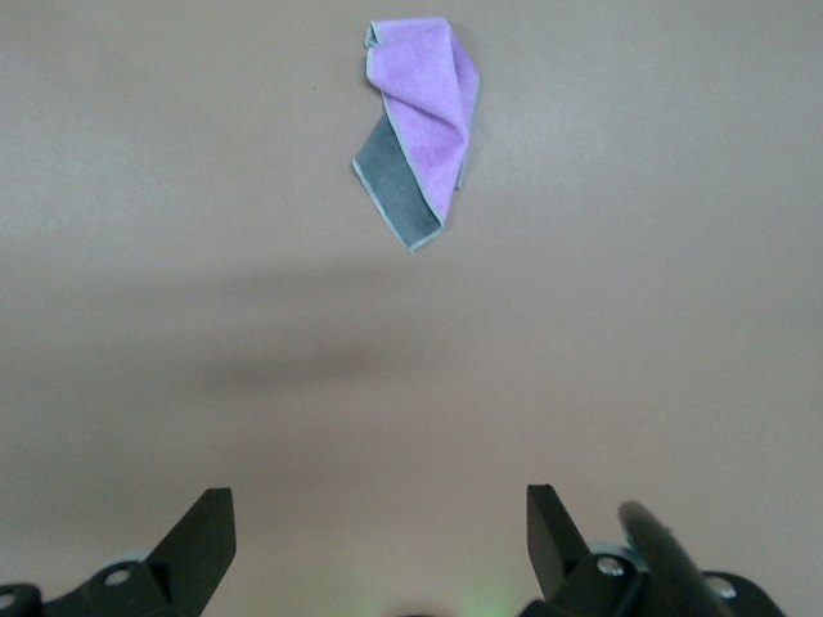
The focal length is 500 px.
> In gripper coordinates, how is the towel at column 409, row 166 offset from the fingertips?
right 0.9 centimetres; up 17.0 centimetres; forward 39.1 centimetres
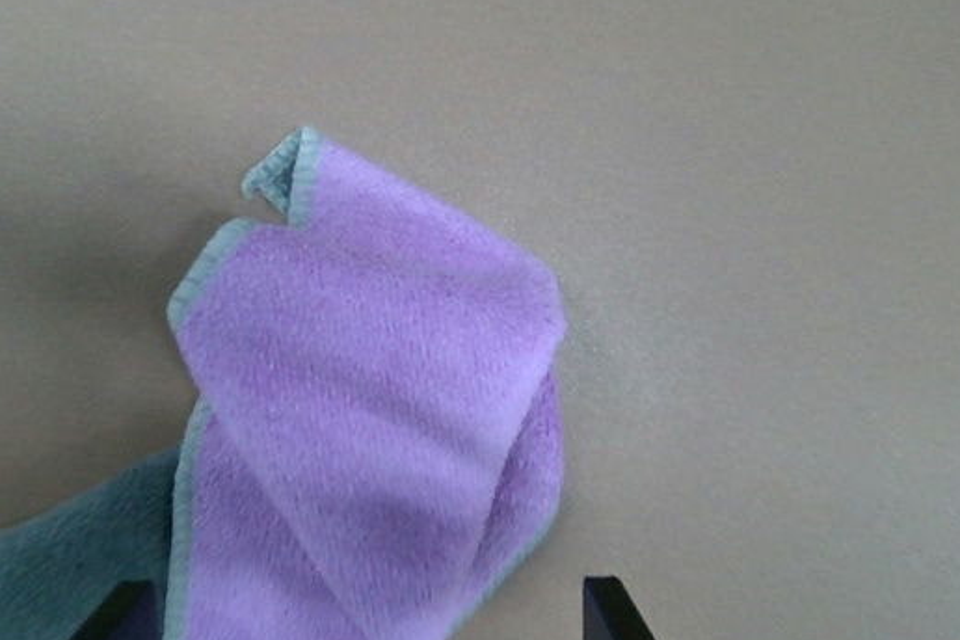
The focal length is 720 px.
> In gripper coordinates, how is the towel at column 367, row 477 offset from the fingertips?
left 0.1 centimetres; up 2.4 centimetres; forward 0.4 centimetres
